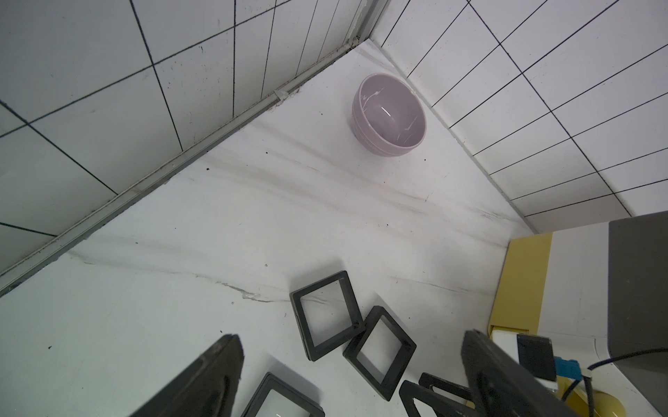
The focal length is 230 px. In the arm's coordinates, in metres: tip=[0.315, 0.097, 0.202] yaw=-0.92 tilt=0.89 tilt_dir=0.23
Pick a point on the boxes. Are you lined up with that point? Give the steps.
Boxes: pixel (327, 317)
Going straight down, the gripper lands at: (266, 310)
Gap right in the image ≈ 0.070 m
Gap up in the image ≈ -0.009 m
Image right, in the arm's axes = (cos(yaw), sin(yaw)) = (cos(-0.92), sin(-0.92)) = (0.606, -0.796)
Image up, in the arm's axes = (-sin(yaw), cos(yaw)) = (0.796, 0.606)
Move = gap right × image right + gap up × image up = 0.070 × (0.606, -0.796) + (-0.009) × (0.796, 0.606) = (0.035, -0.061) m
Target = tip + move = (0.315, 0.097) + (0.035, -0.061) = (0.350, 0.036) m
Distance to move = √(0.035² + (-0.061)²) = 0.070 m
Lined up (within 0.02 m)? 0.070 ≥ 0.02, so no
